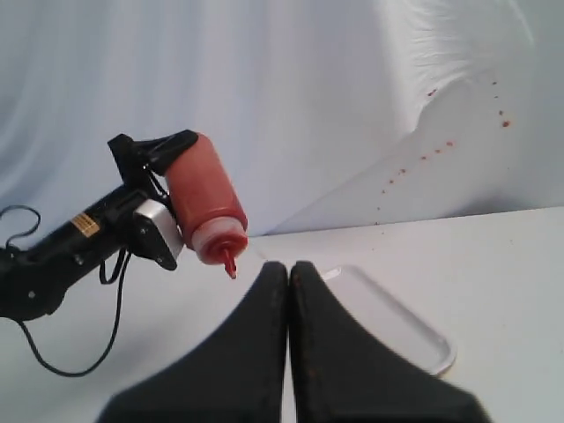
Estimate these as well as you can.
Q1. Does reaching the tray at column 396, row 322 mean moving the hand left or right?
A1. Right.

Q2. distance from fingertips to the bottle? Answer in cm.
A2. 31.4 cm.

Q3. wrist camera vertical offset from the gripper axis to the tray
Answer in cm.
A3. Down 25.4 cm.

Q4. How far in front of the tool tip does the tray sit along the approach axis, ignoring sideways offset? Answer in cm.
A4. 33.6 cm.

